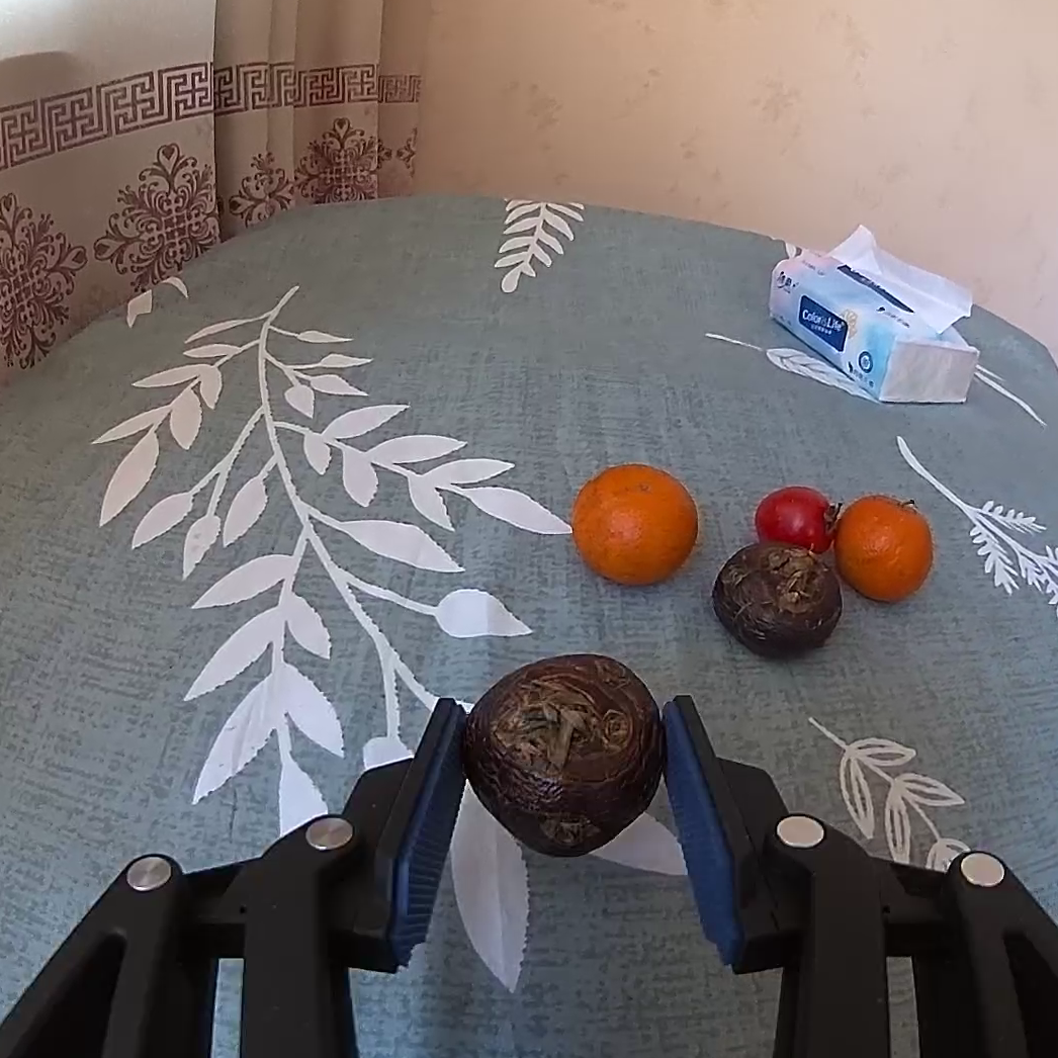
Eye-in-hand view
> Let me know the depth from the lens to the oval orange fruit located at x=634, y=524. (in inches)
It's roughly 7.2 inches from the lens.
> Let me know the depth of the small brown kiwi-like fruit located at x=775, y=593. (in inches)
It's roughly 6.9 inches from the lens.
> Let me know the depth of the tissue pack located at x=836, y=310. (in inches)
It's roughly 13.0 inches from the lens.
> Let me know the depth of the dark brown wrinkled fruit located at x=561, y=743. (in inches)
It's roughly 4.2 inches from the lens.
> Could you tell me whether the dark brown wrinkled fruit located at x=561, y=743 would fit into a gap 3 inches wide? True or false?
True
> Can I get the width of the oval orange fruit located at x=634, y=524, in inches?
Best guess: 1.5 inches.
